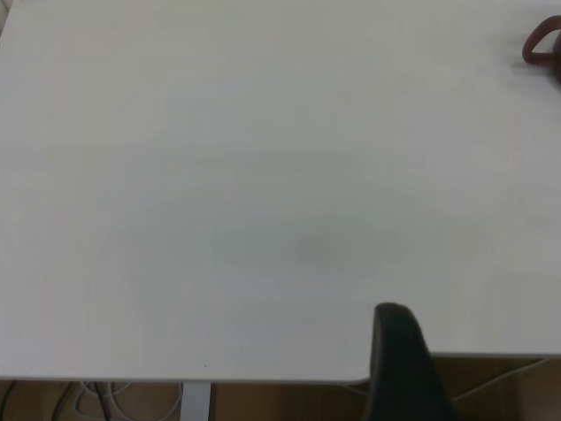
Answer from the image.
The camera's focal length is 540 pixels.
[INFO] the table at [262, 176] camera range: 542 mm.
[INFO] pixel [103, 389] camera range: 1200 mm.
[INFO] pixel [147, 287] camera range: 495 mm.
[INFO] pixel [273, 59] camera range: 610 mm.
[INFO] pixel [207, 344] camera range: 468 mm.
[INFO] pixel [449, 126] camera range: 558 mm.
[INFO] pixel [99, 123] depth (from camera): 581 mm.
